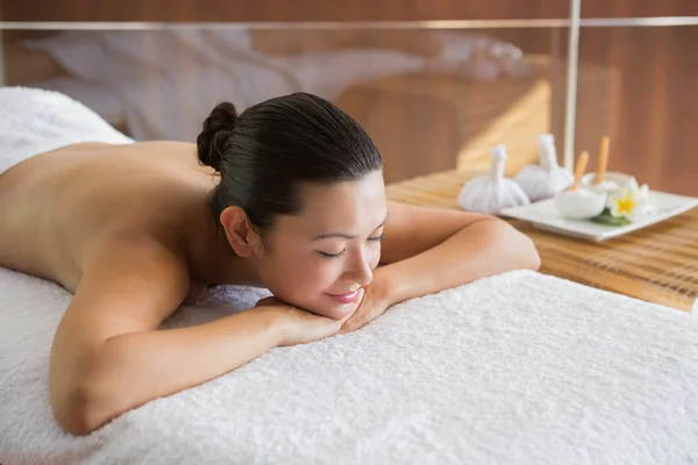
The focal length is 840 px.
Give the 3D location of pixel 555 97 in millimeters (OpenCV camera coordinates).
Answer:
(849, -557, 3463)

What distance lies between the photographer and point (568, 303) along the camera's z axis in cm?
130

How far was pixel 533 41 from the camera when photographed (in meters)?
3.38

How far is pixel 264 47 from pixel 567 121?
128 cm

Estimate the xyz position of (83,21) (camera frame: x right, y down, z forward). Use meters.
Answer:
(-0.96, -0.76, 3.04)

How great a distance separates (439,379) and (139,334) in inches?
15.0

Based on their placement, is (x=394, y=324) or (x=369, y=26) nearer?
(x=394, y=324)

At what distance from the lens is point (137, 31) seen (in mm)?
3053

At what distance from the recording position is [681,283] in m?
1.54

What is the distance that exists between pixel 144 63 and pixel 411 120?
42.7 inches

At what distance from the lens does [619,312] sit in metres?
1.27

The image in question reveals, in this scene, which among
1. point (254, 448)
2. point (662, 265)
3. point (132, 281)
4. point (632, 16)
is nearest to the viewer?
point (254, 448)

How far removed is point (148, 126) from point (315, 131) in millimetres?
2149

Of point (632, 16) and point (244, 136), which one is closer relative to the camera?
point (244, 136)

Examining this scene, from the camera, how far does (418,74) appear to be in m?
3.43

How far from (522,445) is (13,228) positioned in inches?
42.1

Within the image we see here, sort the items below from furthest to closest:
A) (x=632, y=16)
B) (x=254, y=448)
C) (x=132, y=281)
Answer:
(x=632, y=16) → (x=132, y=281) → (x=254, y=448)

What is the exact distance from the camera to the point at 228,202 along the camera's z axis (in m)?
1.22

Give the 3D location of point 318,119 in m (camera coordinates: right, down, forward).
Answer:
(-0.04, -0.15, 1.14)

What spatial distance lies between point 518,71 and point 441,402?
266 centimetres

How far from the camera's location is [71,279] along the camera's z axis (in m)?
1.39

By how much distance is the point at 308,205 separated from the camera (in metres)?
1.11

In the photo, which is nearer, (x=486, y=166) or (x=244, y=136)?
(x=244, y=136)
